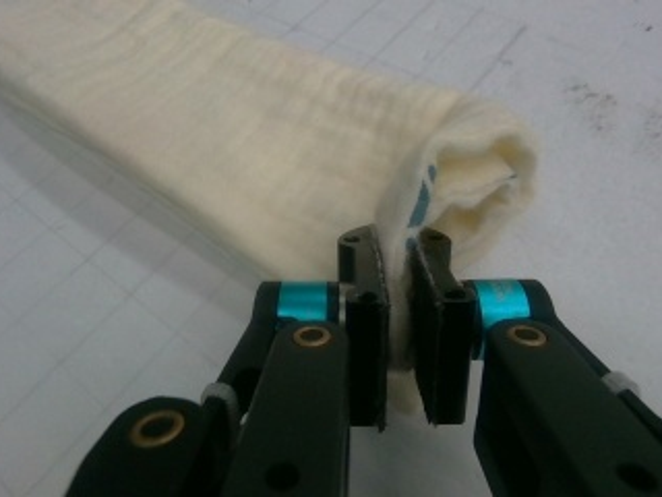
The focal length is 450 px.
Q: am i right that point x=629, y=288 is further from camera than point x=555, y=110
A: no
Q: Looking at this photo, what's the depth of point x=69, y=340? (Unit: centimeters) Leave out the unit.
A: 11.9
Q: Guess how far the cloth at x=247, y=125 is from the lens. (Unit: centimeters) Leave out the unit.
A: 13.4
Q: So how far is point x=69, y=340 from the cloth at x=247, y=125? (Unit: centimeters) Leave out the unit.
A: 7.7
